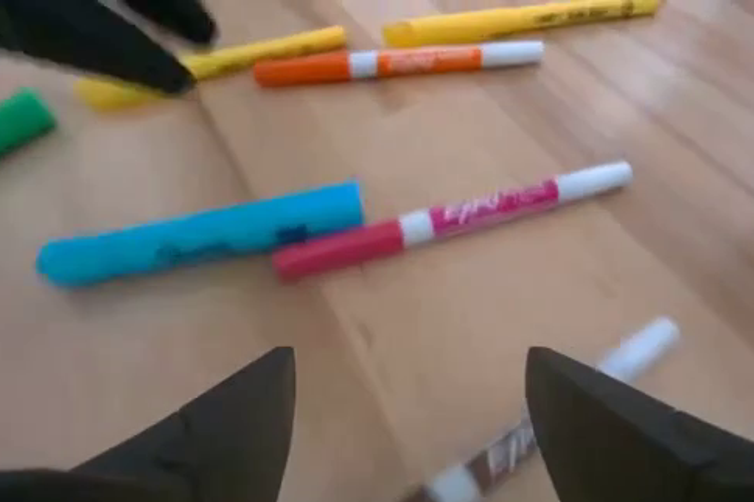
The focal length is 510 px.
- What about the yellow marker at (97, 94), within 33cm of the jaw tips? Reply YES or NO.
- YES
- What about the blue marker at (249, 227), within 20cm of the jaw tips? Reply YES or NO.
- YES
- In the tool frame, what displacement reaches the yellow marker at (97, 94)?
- 14.3cm to the left / 5.6cm up / 16.5cm forward
